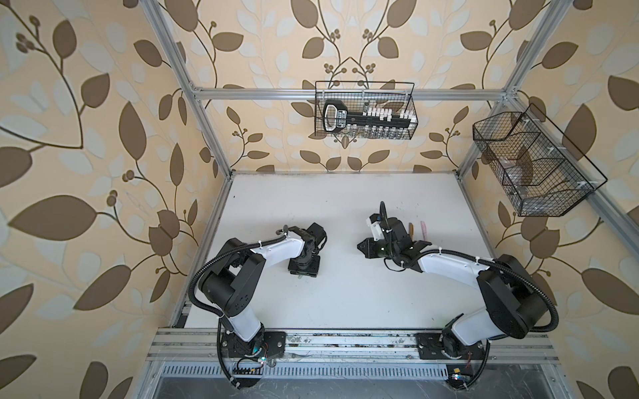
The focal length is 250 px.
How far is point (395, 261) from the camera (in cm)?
69.2
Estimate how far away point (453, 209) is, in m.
1.093
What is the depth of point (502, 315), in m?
0.450
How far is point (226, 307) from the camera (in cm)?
45.5
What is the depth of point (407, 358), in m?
0.736
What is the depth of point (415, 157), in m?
1.192
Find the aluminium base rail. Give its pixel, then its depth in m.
(322, 354), 0.740 m
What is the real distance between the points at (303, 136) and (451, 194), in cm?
73.0
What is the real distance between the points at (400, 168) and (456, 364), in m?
0.819
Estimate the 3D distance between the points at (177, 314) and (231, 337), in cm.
25.2
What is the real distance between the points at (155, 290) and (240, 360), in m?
0.344
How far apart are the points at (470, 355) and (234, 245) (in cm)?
75.2
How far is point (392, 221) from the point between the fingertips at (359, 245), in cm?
21.1
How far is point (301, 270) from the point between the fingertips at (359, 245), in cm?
23.0
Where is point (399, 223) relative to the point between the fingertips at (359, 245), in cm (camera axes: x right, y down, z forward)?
9.0, -10.0, -19.6
